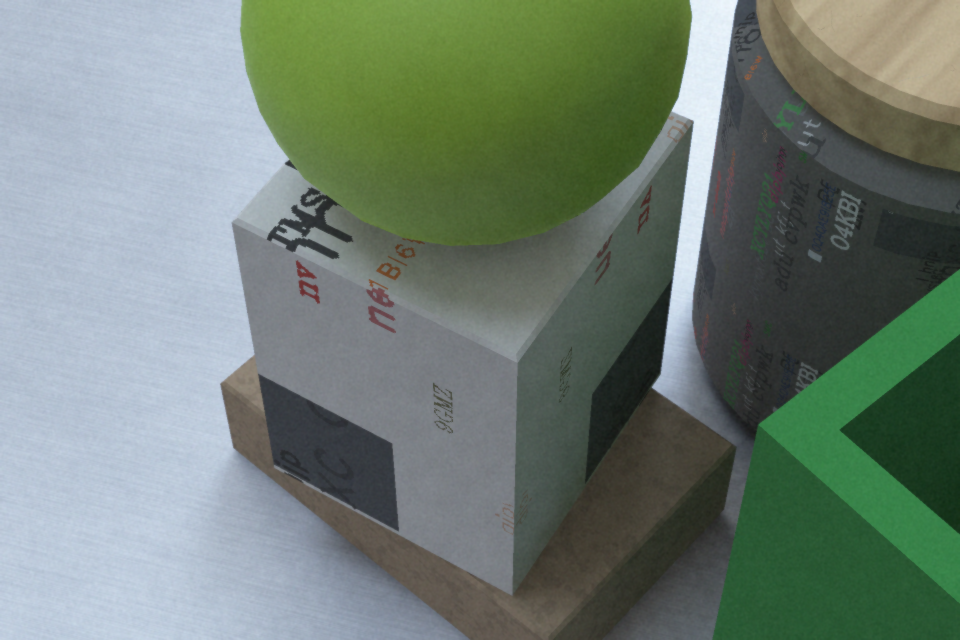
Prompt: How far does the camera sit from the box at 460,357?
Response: Relative to the camera, the box at 460,357 sits at a depth of 0.297 metres.

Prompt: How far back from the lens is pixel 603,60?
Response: Along the camera's viewing axis, pixel 603,60 is 0.260 metres out.

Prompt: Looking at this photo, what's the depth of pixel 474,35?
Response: Pixel 474,35 has a depth from the camera of 0.254 metres.

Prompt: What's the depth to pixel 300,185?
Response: The camera depth at pixel 300,185 is 0.310 metres.

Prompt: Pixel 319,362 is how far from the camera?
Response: In camera coordinates, pixel 319,362 has a depth of 0.325 metres.

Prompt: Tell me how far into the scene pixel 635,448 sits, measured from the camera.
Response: The depth of pixel 635,448 is 0.371 metres.

